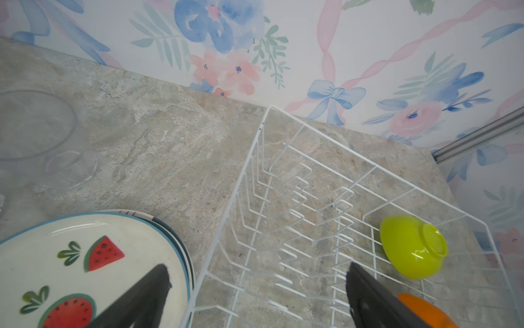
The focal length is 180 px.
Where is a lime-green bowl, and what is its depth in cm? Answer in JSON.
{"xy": [413, 243], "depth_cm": 31.7}
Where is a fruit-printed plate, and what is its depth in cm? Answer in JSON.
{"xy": [80, 267], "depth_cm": 19.5}
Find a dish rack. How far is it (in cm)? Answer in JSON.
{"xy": [306, 210], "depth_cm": 35.9}
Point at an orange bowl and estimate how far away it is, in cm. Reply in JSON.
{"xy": [430, 313], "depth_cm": 27.2}
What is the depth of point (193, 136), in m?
0.345
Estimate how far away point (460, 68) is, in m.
0.399
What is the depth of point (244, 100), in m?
0.451
